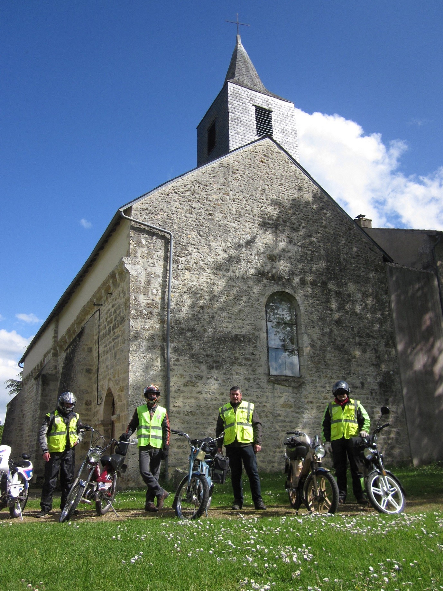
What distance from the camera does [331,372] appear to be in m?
13.5

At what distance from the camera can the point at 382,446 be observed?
13.6 meters

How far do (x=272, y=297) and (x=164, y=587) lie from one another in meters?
10.6

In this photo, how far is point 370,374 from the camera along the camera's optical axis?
14031 millimetres

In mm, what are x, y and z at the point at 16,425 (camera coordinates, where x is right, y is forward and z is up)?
(-9159, 22219, -5802)

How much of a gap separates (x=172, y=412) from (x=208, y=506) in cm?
493

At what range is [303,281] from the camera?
551 inches

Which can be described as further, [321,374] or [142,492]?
[321,374]

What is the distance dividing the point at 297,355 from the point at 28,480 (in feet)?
26.1

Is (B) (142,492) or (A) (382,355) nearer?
(B) (142,492)

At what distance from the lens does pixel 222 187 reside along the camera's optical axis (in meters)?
13.6

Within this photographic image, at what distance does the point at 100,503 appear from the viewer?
21.6 ft

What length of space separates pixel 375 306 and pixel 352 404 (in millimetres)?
8440

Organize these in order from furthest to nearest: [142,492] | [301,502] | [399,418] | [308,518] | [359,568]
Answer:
[399,418] → [142,492] → [301,502] → [308,518] → [359,568]

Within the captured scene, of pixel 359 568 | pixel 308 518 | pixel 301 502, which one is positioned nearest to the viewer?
pixel 359 568

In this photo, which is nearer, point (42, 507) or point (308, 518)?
point (308, 518)

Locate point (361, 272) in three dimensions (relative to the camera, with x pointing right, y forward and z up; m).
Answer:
(4.26, 15.12, 0.69)

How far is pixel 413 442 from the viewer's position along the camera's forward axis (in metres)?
14.1

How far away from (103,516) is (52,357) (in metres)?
13.0

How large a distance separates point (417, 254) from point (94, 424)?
38.9 feet

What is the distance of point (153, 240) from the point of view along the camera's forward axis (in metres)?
12.1

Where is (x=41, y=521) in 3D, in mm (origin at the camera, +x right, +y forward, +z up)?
(-2298, 6363, -2889)

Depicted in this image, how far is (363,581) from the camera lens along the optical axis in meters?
3.26
